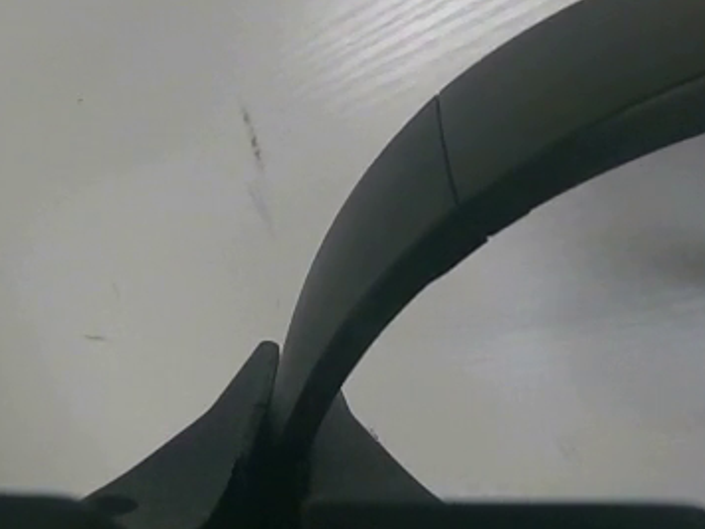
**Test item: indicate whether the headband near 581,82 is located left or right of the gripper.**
Right, judging by the image.

